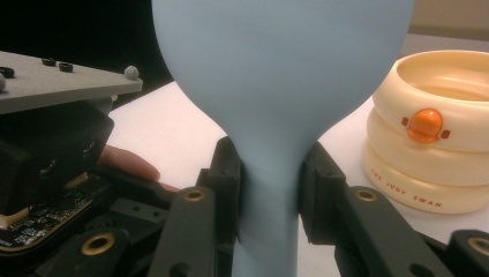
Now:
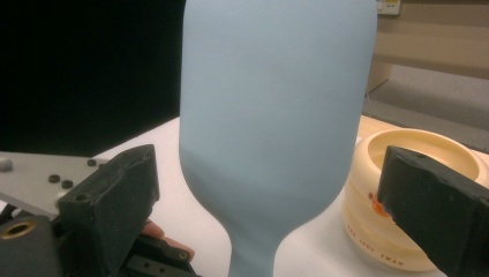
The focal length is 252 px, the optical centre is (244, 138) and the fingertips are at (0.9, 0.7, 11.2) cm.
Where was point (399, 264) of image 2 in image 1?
[436, 206]
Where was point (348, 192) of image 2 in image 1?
[372, 125]
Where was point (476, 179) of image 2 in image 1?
out of view
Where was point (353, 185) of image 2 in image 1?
[378, 115]
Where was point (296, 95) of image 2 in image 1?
out of view
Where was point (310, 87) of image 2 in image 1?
out of view
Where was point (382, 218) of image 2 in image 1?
[418, 150]
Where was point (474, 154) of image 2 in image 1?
out of view
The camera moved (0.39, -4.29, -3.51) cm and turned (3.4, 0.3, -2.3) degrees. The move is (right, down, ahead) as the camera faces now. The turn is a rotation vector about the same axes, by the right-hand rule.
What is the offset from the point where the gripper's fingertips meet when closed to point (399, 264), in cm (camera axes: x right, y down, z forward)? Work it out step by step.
In image 1: (436, 206)
Lens distortion: small
Corrected for the turn = (436, 206) rotated by (-3.4, -0.3, 2.3) degrees = (434, 230)
Disparity in x = 434 - 399 = 35 px
Pixels from centre = 434 - 244 = 190 px
Depth = (focal length * move right - pixels from centre * move ahead) / disparity = (252 * 0.39 - 190 * (-3.51)) / 35 = (98.28 - (-666.9)) / 35 = 765.18 / 35 = 21.9 cm
Right of the camera ≈ 13.7 cm
Down from the camera ≈ 11.1 cm
Offset = (right, down, depth) - fingertips = (13.7, 11.1, 21.9) - (0.9, 0.7, 11.2) = (12.8, 10.4, 10.7) cm
Between the fingers? no
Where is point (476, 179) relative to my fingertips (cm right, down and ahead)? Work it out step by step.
In image 1: out of view, so can't triangulate
Depth ≈ 18.1 cm
Right of the camera ≈ 16.9 cm
Down from the camera ≈ 3.0 cm
Offset = (right, down, depth) - fingertips = (16.9, 3.0, 18.1) - (0.9, 0.7, 11.2) = (16.0, 2.3, 6.9) cm
Between the fingers? no
